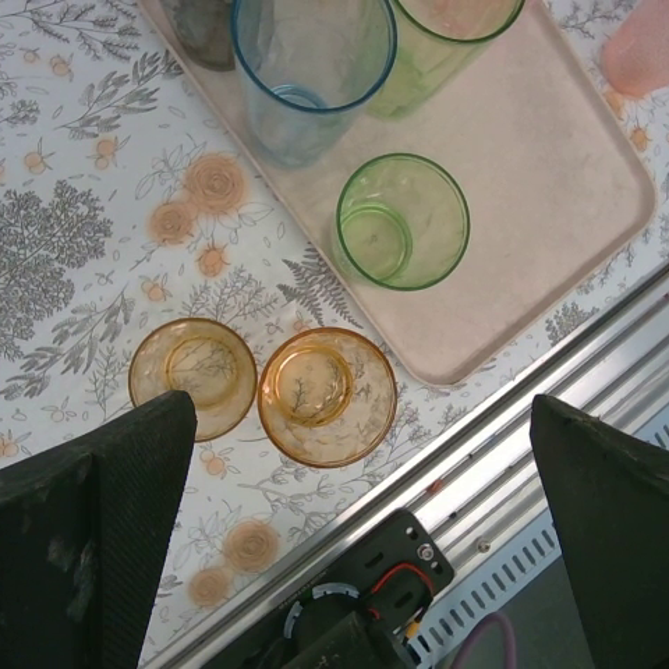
Quick check: is the hand left or right of the tray near column 558, row 187 in the frame?
A. left
B. right

A

Say the robot moves its gripper 64 cm forward in the direction it's pointing. Would the fingertips end up past where they'd be level with the tray near column 558, row 187?
A. Yes
B. No

A

